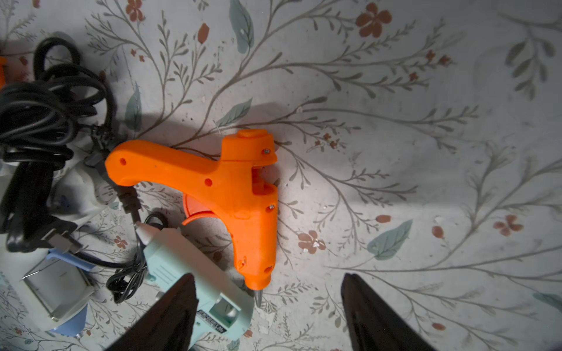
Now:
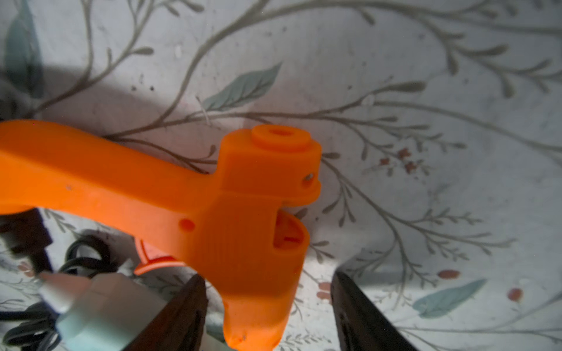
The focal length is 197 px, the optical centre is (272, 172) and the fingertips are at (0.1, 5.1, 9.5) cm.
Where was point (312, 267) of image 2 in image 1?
[291, 222]
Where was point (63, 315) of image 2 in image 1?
[146, 245]
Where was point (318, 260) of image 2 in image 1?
[293, 216]
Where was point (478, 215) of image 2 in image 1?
[385, 171]
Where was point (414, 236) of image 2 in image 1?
[350, 191]
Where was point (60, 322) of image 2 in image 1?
[144, 248]
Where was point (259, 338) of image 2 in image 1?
[254, 262]
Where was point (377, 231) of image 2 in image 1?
[326, 189]
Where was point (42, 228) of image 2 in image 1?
[137, 199]
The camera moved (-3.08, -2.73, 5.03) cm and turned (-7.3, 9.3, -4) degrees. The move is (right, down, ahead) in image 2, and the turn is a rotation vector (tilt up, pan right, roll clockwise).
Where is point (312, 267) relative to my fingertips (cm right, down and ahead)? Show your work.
In image 1: (291, 222)
Lens distortion: small
With the camera's turn undone = (291, 222) rotated by (7.3, -9.3, 4) degrees = (256, 196)
Parallax in y = 196 − 267 = -71 px
Pixels from centre = 196 − 172 = 24 px
Depth = (focal length × move down − pixels from centre × move ahead) / parallax = (197 × (-2.73) − 24 × 5.03) / (-71) = (-537.81 − 120.72) / (-71) = -658.53 / (-71) = 9.3 cm
Right of the camera ≈ 1.9 cm
Down from the camera ≈ 4.2 cm
Offset = (right, down, depth) − fingertips = (1.9, 4.2, 9.3) − (0.1, 5.1, 9.5) = (1.8, -0.9, -0.2) cm
If I closed now, would that point be between the fingertips? yes
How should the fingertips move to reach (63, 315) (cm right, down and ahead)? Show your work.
In image 1: (146, 245)
Lens distortion: small
With the camera's turn undone = (146, 245) rotated by (7.3, -9.3, 4) degrees = (97, 214)
Parallax in y = 214 − 315 = -101 px
Pixels from centre = 214 − 172 = 42 px
Depth = (focal length × move down − pixels from centre × move ahead) / parallax = (197 × (-2.73) − 42 × 5.03) / (-101) = (-537.81 − 211.26) / (-101) = -749.07 / (-101) = 7.4 cm
Right of the camera ≈ -7.9 cm
Down from the camera ≈ 5.1 cm
Offset = (right, down, depth) − fingertips = (-7.9, 5.1, 7.4) − (0.1, 5.1, 9.5) = (-8.0, 0.0, -2.1) cm
If I closed now, would that point be between the fingertips? no
